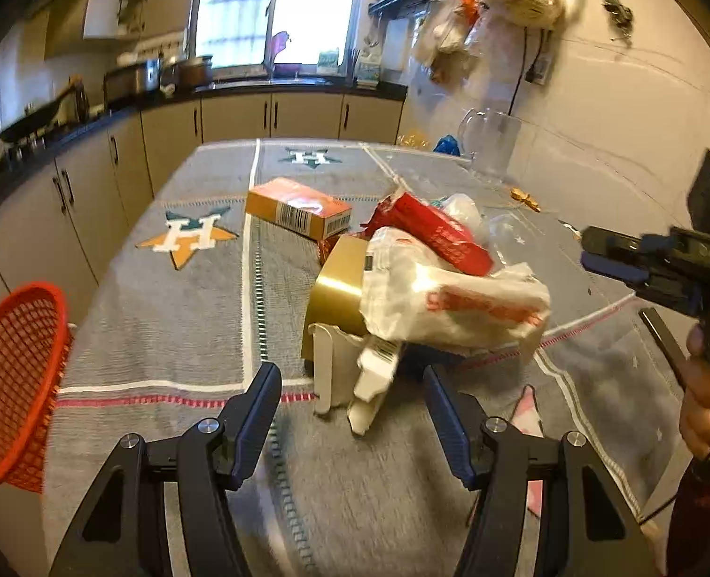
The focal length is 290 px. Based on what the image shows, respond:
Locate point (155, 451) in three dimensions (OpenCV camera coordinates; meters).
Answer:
(-0.061, 0.049, 0.062)

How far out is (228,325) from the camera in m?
0.17

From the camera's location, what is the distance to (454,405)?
0.281 ft

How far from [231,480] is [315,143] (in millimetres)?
572

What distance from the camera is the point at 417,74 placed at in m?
1.14

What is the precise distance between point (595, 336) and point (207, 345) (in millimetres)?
345

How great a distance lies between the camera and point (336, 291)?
0.412 ft

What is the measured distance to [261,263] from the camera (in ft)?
0.73

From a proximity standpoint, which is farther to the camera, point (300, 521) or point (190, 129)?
point (190, 129)

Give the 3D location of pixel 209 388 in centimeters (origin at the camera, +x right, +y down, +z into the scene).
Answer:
(-8.0, 5.5, 13.8)

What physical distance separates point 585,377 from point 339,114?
1532 millimetres

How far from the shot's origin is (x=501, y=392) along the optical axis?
6.45 inches

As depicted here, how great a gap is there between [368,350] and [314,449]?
0.06 meters

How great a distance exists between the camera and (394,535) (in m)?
0.10

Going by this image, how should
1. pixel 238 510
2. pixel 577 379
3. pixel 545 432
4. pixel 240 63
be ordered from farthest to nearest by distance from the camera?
pixel 240 63 → pixel 577 379 → pixel 545 432 → pixel 238 510

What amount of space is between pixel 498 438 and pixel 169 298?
212 millimetres

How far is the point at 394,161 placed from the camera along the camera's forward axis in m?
0.49

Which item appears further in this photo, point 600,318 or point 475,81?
point 475,81

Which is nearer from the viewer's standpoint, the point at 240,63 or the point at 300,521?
the point at 300,521

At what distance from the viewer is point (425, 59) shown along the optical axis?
89.1cm

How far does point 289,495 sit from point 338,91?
1578 millimetres

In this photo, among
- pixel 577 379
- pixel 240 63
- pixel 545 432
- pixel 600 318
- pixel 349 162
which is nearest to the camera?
pixel 545 432

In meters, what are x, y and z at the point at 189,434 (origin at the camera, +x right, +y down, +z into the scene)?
(-0.048, 0.042, 0.066)
